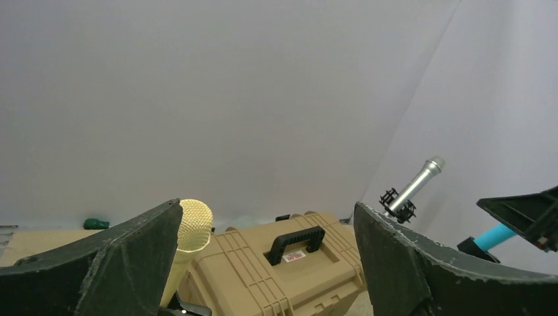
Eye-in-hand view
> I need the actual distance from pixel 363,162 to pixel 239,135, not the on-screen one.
Approximately 0.536 meters.
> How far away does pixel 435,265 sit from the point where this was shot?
Depth: 0.072 meters.
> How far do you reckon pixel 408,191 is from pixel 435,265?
That's roughly 0.779 meters.
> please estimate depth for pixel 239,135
That's 0.842 meters.
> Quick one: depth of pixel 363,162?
It's 1.122 meters away.
